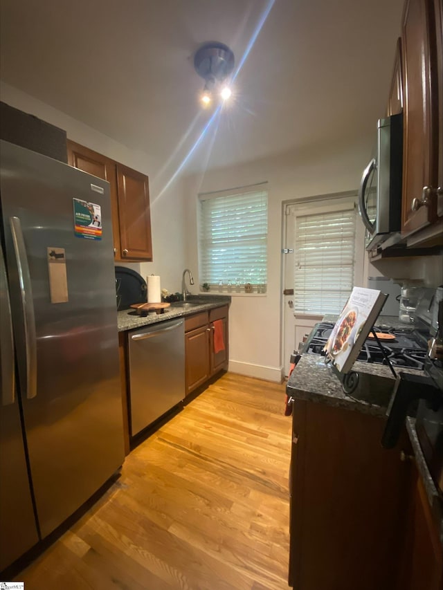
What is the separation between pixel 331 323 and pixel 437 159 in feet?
4.23

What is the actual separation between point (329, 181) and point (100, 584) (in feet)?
10.8

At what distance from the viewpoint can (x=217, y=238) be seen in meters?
3.17

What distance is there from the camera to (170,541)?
1.20m

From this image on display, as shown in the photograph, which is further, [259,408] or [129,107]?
[259,408]

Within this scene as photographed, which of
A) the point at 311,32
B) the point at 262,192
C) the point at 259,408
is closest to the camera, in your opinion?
the point at 311,32

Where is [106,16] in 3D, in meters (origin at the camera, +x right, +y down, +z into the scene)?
(-0.57, -1.38, 1.17)

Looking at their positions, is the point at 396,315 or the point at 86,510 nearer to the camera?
the point at 86,510

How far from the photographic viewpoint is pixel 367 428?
0.77m

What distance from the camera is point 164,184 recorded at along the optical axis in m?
2.92

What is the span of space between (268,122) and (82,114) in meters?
1.54

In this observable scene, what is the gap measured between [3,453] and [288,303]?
258 centimetres

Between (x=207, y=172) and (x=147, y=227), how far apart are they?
4.34 feet

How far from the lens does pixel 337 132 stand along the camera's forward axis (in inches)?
88.1

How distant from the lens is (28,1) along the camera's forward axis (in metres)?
1.10

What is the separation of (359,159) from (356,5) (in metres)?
1.39

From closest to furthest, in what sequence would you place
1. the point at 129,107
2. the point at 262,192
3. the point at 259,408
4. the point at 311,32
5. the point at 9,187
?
1. the point at 9,187
2. the point at 311,32
3. the point at 129,107
4. the point at 259,408
5. the point at 262,192

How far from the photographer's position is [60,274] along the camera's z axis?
3.77ft

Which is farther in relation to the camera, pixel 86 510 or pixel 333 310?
pixel 333 310

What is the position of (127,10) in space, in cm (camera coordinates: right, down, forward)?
(-46, -138, 115)

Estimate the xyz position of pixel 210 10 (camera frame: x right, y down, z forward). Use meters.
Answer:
(-0.05, -1.37, 1.14)

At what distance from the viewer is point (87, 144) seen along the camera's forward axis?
2.08 metres

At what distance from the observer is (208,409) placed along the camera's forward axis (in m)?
2.33
